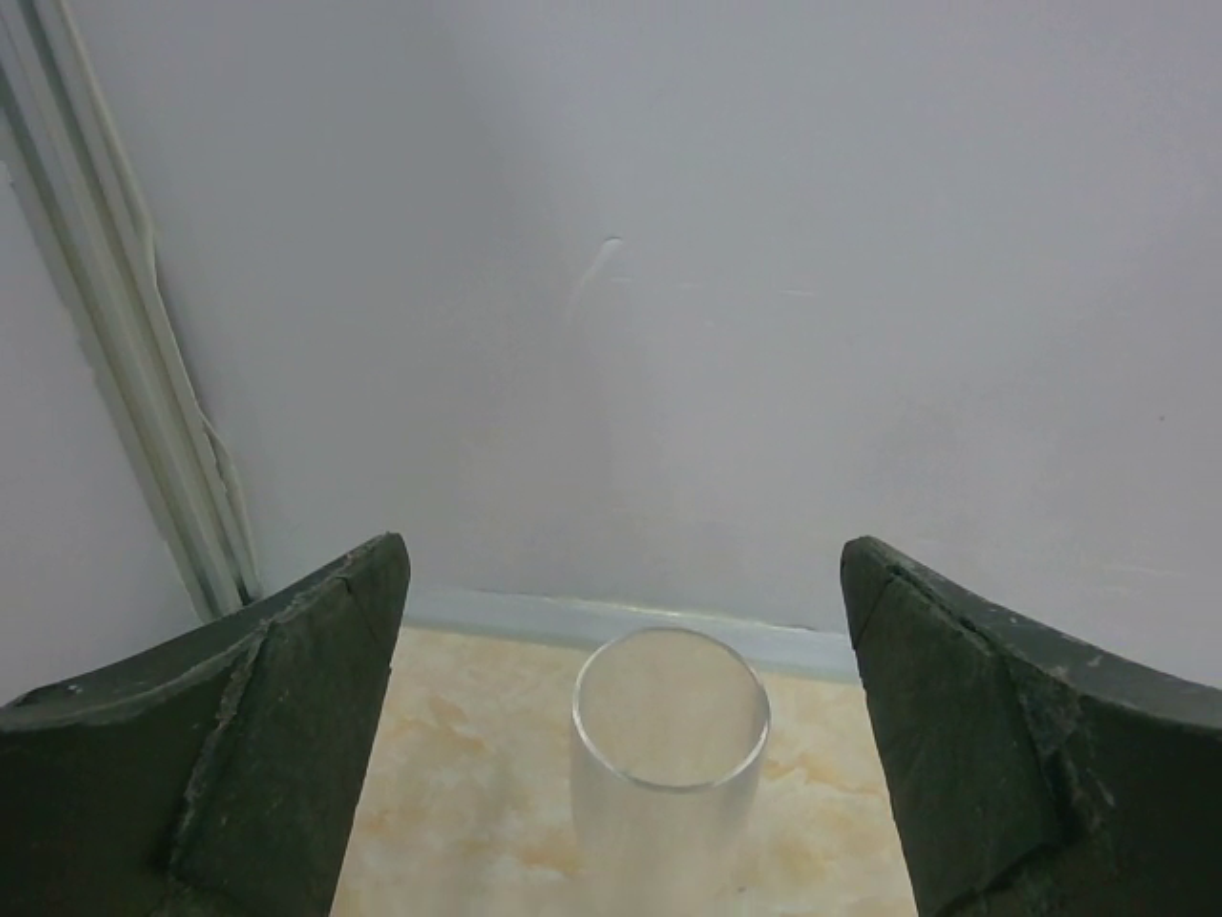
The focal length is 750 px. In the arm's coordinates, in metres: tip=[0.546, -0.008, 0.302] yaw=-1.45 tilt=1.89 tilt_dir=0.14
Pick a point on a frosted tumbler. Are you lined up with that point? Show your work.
Frosted tumbler: pixel (673, 715)
Going straight down, the gripper lands at: (614, 782)
Gap right in the picture ≈ 0.016 m
Gap up in the picture ≈ 0.022 m
Picture right, in the arm's axes = (cos(yaw), sin(yaw)) = (cos(-1.45), sin(-1.45)) = (0.121, -0.993)
Picture up, in the arm's axes = (-sin(yaw), cos(yaw)) = (0.993, 0.121)
Move = gap right · picture right + gap up · picture up = 0.016 · (0.121, -0.993) + 0.022 · (0.993, 0.121) = (0.024, -0.013) m
Target = tip + move = (0.546, -0.008) + (0.024, -0.013) = (0.570, -0.021) m
Length of the move = √(0.024² + (-0.013)²) = 0.027 m
Lined up (within 0.02 m)? 0.027 ≥ 0.02, so no
